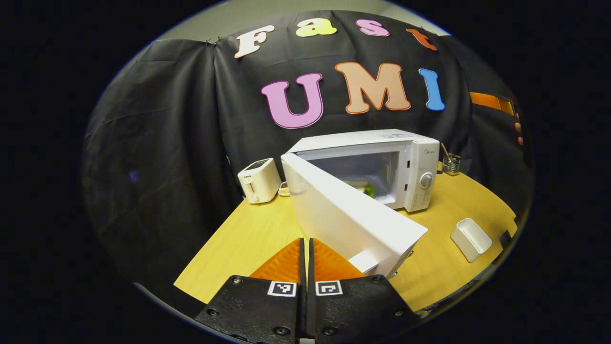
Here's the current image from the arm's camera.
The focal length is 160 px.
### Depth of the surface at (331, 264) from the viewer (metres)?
0.091 m

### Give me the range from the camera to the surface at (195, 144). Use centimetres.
56.6 cm

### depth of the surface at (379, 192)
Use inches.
17.7 in

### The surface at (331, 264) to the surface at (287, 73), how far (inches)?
31.7 in

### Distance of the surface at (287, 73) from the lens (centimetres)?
58.3 cm

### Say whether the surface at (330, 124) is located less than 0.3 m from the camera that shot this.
No

